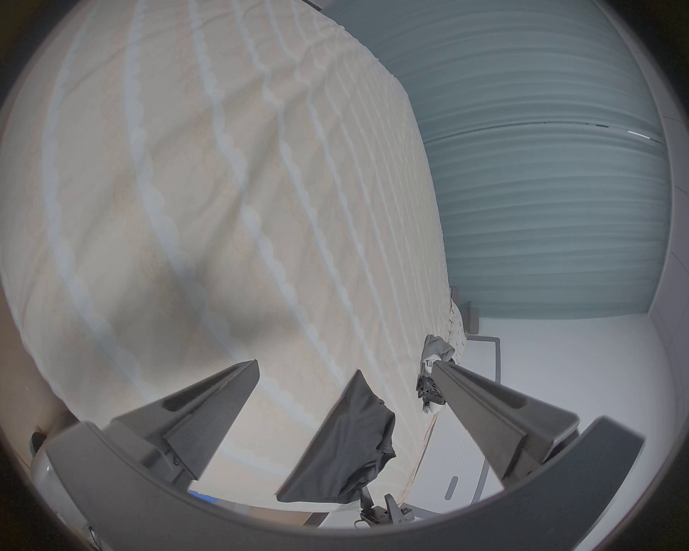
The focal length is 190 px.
| the surface at 480,332 depth | 59.1 inches |
| the surface at 429,226-the surface at 337,432 closer to camera | The surface at 337,432 |
| depth of the surface at 485,201 | 44.8 inches |
